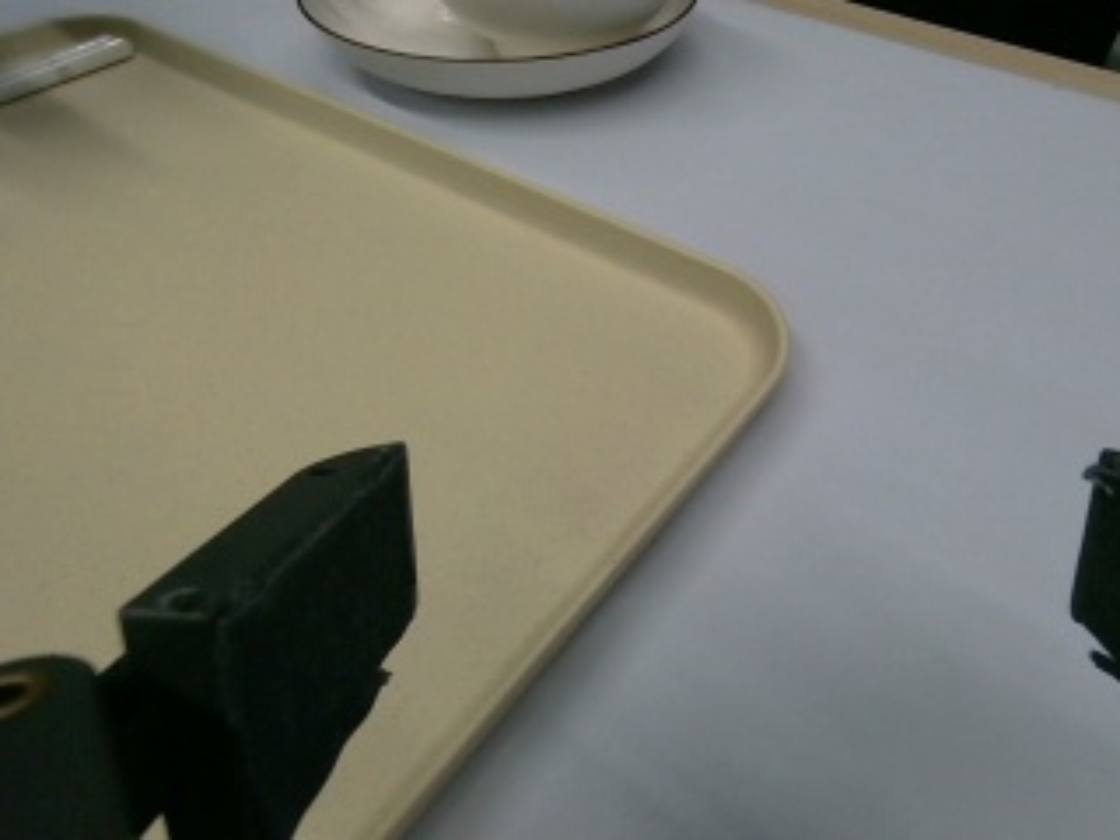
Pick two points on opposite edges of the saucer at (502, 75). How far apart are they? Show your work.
Actual size ≈ 13.3 cm
Opposite edges: (341, 49), (663, 49)
Size in the image = 663 − 341 = 322 px
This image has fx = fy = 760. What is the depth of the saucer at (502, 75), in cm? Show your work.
Distance = focal length × actual size / size in the image = 760 × 13.3 / 322 = 31.4 cm
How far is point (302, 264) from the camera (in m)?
0.25
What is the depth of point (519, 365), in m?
0.22
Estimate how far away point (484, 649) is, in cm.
16.3
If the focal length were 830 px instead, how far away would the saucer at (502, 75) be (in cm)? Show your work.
Distance = focal length × actual size / size in the image = 830 × 13.3 / 322 = 34.3 cm
